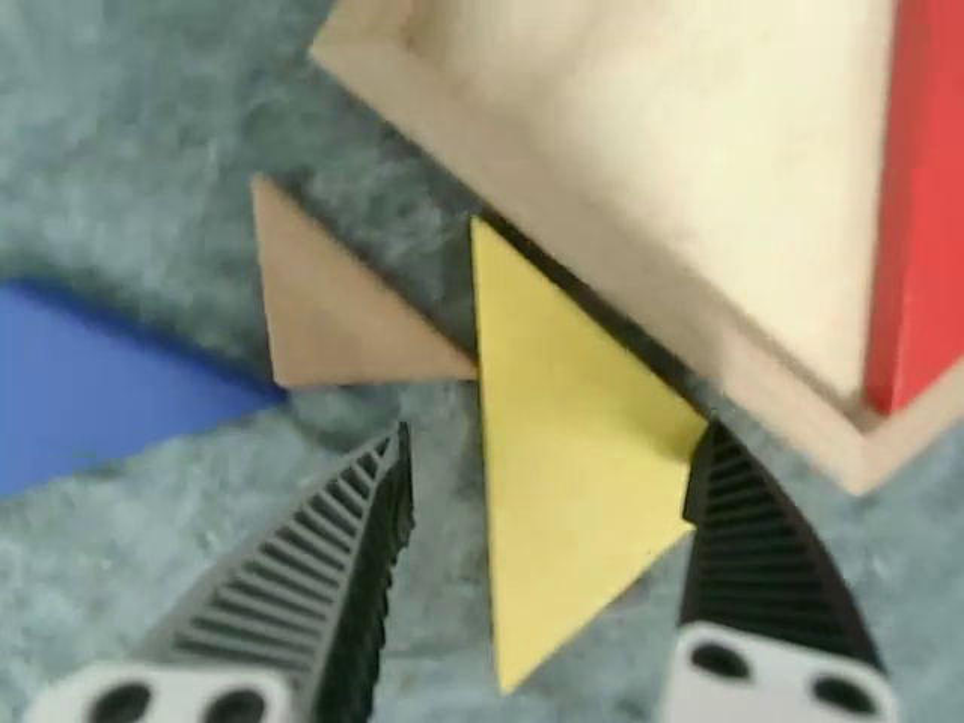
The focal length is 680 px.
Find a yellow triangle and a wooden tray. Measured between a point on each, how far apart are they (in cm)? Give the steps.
Yellow triangle: at (591, 440), depth ~ 12.2 cm
Wooden tray: at (684, 146), depth ~ 10.8 cm
Difference across the image ~ 5.0 cm
Depth difference = 12.2 - 10.8 = 1.4 cm
Straight-line distance = sqrt(difference across the image**2 + depth difference**2) = sqrt(5.0**2 + 1.4**2) = 5.2 cm
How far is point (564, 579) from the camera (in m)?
0.134
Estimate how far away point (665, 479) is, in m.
0.125
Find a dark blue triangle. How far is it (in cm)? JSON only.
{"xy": [95, 390], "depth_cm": 11.3}
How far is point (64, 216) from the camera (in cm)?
11.2
